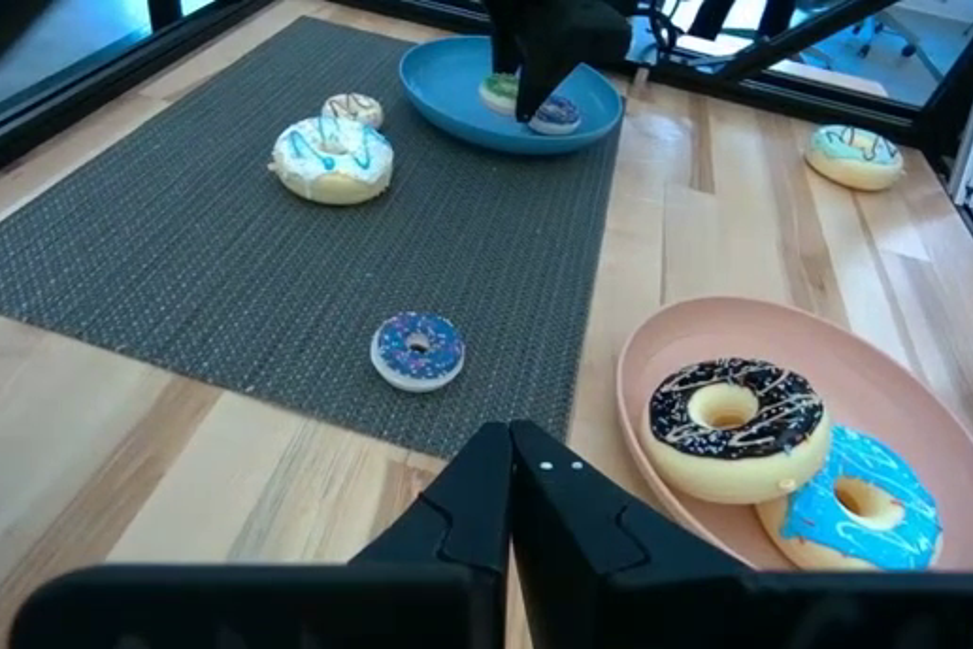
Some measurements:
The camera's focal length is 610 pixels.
### Do you know how wide the white donut at (332, 157) is (m)?
The white donut at (332, 157): about 0.081 metres.

### closer to camera: the pink plate or the blue donut at (898, 548)?
The blue donut is nearer the lens.

